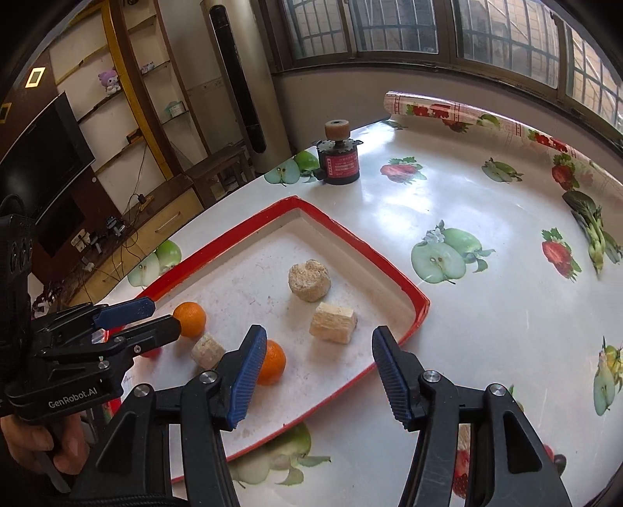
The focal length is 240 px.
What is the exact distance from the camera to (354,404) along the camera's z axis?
0.512ft

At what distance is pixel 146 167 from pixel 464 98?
2219 millimetres

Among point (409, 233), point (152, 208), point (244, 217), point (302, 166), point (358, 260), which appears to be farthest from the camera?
point (152, 208)

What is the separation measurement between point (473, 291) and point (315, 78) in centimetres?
177.9

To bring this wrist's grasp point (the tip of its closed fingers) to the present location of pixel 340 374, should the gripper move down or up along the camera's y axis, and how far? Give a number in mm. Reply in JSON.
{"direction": "down", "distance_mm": 44}

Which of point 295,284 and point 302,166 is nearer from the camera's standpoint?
point 295,284

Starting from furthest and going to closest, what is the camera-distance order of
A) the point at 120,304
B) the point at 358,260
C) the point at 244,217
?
1. the point at 244,217
2. the point at 358,260
3. the point at 120,304

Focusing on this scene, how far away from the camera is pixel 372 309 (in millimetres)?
201

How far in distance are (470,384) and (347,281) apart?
0.474 feet

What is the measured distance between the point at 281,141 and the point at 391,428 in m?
2.06

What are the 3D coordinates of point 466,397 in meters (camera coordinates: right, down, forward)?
(0.054, 0.047, 0.066)

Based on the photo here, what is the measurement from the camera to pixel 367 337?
0.19m

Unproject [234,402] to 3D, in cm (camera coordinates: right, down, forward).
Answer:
(-2.8, 4.5, 6.9)

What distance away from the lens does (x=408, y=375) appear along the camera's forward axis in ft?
0.26

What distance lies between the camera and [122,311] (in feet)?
0.48

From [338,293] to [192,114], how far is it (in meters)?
1.93

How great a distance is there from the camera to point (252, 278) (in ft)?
0.81

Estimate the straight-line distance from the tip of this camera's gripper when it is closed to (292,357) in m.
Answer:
0.07

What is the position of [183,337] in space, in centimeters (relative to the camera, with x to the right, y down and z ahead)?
(-13.8, 7.1, 21.2)

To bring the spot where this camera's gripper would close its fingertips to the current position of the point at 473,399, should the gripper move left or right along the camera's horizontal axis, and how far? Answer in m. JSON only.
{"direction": "right", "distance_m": 0.056}

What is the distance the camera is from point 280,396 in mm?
166

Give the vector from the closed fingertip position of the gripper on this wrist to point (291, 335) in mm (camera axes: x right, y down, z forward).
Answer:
(-24, 20, 69)

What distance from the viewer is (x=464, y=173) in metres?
0.31

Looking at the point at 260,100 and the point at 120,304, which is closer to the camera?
the point at 120,304

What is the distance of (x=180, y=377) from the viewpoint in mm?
184

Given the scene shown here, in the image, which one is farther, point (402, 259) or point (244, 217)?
point (244, 217)

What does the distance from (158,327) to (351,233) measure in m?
0.18
